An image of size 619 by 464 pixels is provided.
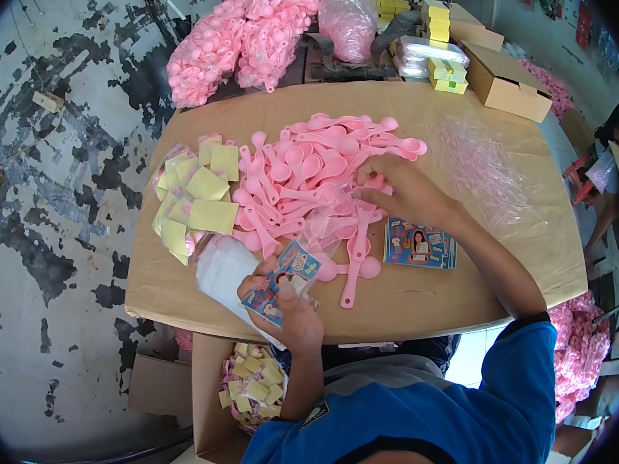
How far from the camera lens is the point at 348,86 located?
1.732 ft

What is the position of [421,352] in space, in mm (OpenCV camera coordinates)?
(308, 326, 536)

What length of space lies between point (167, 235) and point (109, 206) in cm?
67.7

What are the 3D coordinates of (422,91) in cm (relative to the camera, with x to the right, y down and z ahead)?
(30.0, -36.2, 48.8)

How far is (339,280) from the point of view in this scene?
36.2 centimetres

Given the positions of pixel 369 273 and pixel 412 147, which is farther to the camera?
pixel 412 147

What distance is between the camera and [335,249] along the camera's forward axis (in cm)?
37.0

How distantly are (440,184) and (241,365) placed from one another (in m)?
0.980

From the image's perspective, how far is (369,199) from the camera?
0.984ft

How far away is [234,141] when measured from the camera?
494 mm

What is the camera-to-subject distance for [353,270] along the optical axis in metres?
0.354

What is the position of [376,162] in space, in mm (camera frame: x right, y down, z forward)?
(85, -87, 282)

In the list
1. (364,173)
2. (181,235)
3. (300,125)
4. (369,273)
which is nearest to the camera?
(364,173)

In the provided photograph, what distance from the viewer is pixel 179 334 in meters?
1.066

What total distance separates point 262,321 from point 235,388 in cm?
82.1

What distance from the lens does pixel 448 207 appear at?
0.259 m

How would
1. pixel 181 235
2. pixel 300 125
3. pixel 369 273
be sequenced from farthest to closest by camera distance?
1. pixel 300 125
2. pixel 181 235
3. pixel 369 273

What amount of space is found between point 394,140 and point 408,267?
24.5 cm

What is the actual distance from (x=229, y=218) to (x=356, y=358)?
0.477 metres

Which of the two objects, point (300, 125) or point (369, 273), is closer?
point (369, 273)

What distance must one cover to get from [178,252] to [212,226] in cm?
9.2

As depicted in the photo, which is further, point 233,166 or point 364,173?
point 233,166

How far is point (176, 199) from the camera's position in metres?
0.435
